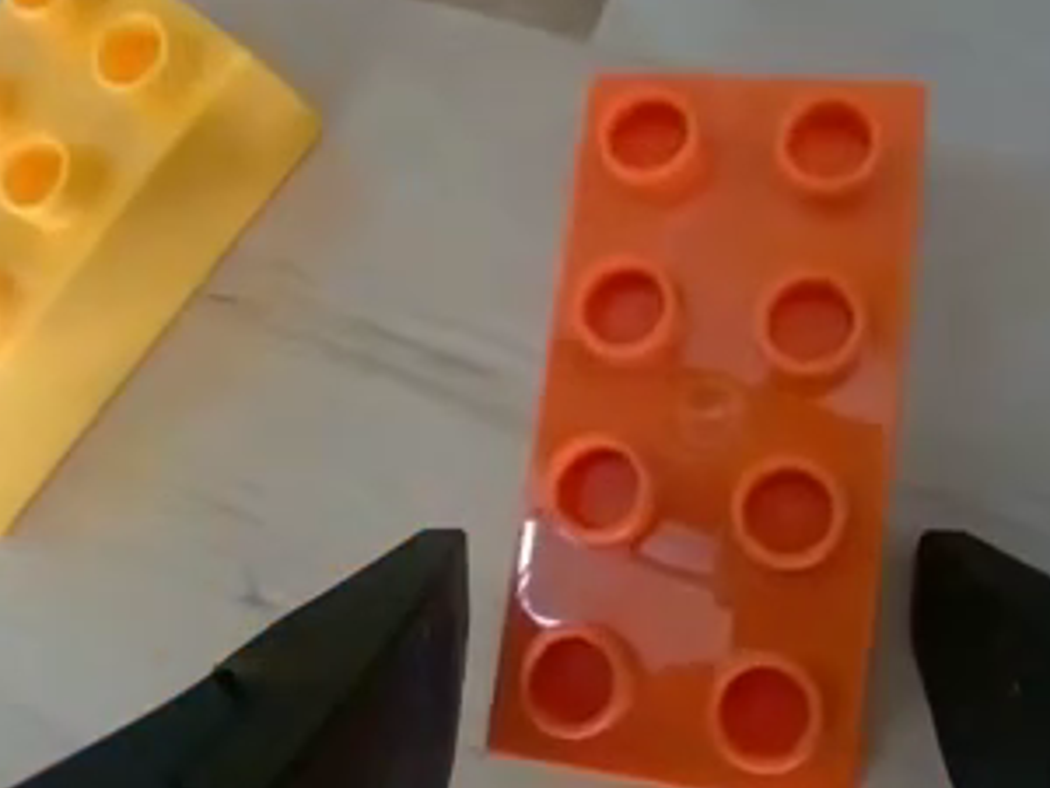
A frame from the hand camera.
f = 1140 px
Question: the orange block at (x=708, y=527) broader than 6 cm
Yes or no?
Answer: No

Question: Please give distance of the orange block at (x=708, y=527) from the yellow block at (x=99, y=141). Answer in cm. Roughly is fine.
Answer: 8

Question: How far back from the lens is the orange block at (x=708, y=527) in cm? Roughly is fine.
Answer: 9

Question: What is the longest measurement of the orange block at (x=708, y=527) in cm? Roughly is fine.
Answer: 6

